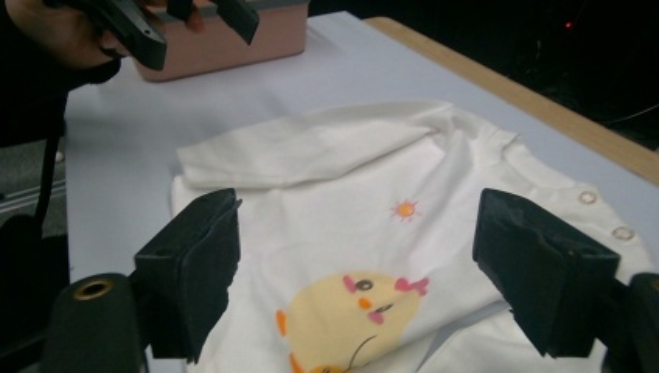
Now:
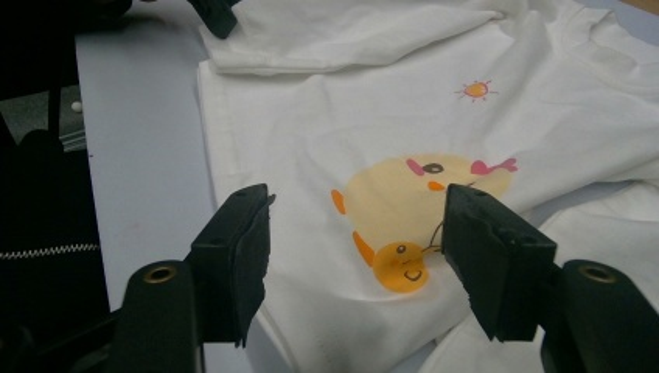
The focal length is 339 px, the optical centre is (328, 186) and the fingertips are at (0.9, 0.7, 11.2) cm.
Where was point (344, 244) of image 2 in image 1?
[282, 367]
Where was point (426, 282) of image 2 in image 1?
out of view
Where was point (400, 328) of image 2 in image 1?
out of view
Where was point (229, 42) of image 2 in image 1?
[201, 159]
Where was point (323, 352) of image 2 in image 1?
out of view
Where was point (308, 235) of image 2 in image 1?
[252, 355]
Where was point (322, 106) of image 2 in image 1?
[277, 221]
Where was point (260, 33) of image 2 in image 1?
[229, 151]
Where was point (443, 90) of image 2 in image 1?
[379, 208]
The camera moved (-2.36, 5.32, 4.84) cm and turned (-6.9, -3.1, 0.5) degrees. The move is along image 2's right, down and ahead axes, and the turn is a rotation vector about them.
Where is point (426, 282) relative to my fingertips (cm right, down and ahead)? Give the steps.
Match in image 1: out of view, so can't triangulate
Depth ≈ 15.7 cm
Right of the camera = (x − centre x) × depth ÷ focal length = (426 − 328) × 15.7 ÷ 339 = 4.5 cm
Down from the camera = (y − centre y) × depth ÷ focal length = (282 − 186) × 15.7 ÷ 339 = 4.4 cm
From the fingertips = (right, down, depth) − fingertips = (4.5, 4.4, 15.7) − (0.9, 0.7, 11.2) = (3.6, 3.7, 4.5) cm
Is that point where the fingertips would close? no
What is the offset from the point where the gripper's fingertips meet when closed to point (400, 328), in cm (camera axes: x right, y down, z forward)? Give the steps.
Match in image 1: out of view, so can't triangulate
Depth ≈ 14.4 cm
Right of the camera = (x − centre x) × depth ÷ focal length = (400 − 328) × 14.4 ÷ 339 = 3.1 cm
Down from the camera = (y − centre y) × depth ÷ focal length = (328 − 186) × 14.4 ÷ 339 = 6.0 cm
From the fingertips = (right, down, depth) − fingertips = (3.1, 6.0, 14.4) − (0.9, 0.7, 11.2) = (2.2, 5.3, 3.2) cm
Is that point where the fingertips would close? no
